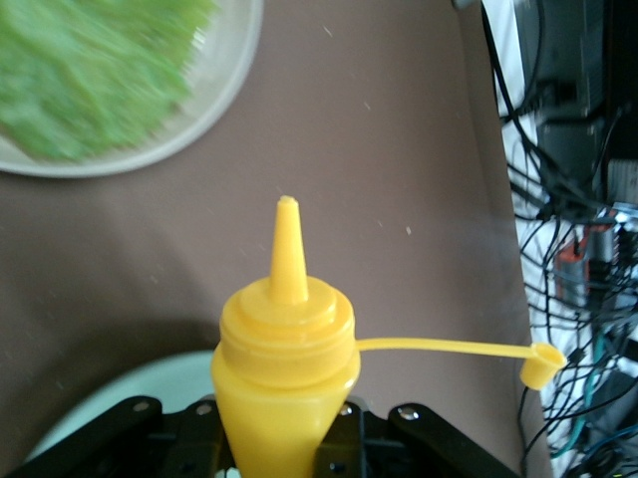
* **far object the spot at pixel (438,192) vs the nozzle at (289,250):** the spot at pixel (438,192)
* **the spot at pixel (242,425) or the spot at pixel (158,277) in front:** the spot at pixel (242,425)
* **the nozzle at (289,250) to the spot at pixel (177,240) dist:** 16.9 cm
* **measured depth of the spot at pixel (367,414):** 12.4 cm
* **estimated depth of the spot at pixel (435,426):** 10.9 cm
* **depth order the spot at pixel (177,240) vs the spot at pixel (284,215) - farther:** the spot at pixel (177,240)
